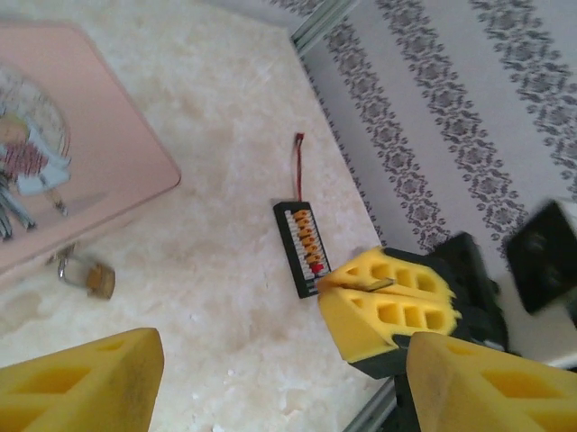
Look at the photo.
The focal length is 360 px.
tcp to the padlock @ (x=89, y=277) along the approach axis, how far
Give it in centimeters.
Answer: 18.6 centimeters
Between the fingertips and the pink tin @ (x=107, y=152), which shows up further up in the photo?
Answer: The pink tin @ (x=107, y=152)
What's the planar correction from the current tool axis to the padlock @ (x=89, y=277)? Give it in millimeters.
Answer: Left by 173 millimeters, down by 111 millimeters
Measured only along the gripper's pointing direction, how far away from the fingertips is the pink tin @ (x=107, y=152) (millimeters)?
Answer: 218 millimeters
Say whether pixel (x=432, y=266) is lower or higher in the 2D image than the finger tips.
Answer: Higher
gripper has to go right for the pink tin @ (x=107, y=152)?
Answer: No
